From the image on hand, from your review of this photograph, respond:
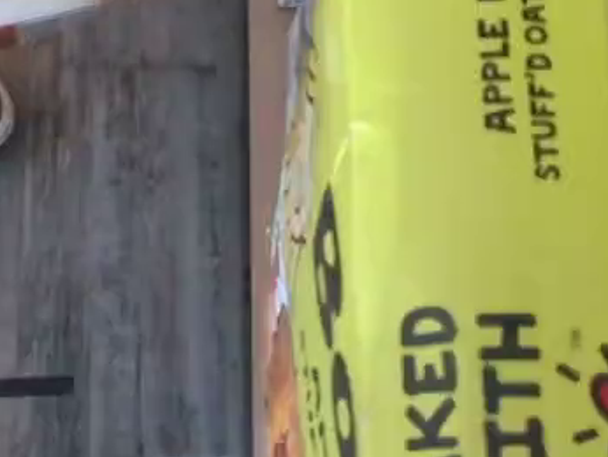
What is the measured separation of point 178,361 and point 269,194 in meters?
0.191

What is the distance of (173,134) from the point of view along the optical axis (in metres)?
1.134

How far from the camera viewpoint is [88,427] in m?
1.016

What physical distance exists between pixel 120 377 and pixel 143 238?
5.82 inches

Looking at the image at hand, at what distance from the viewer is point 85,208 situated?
3.577 feet

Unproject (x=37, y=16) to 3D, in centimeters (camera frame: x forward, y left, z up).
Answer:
(97.5, 24.6, 19.6)

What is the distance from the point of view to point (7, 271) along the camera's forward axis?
1.055 m

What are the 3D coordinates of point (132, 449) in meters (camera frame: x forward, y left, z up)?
(1.017, 0.167, -0.215)

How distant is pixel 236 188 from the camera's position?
112.6 centimetres

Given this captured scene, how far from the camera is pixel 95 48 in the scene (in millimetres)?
1152

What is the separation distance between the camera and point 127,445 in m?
1.017

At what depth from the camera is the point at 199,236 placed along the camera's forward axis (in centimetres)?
110.2

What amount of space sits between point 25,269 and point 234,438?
0.891ft

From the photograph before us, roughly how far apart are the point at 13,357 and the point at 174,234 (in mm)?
207

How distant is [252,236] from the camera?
103.5 centimetres

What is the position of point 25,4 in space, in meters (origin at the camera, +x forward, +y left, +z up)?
(0.966, 0.255, 0.205)
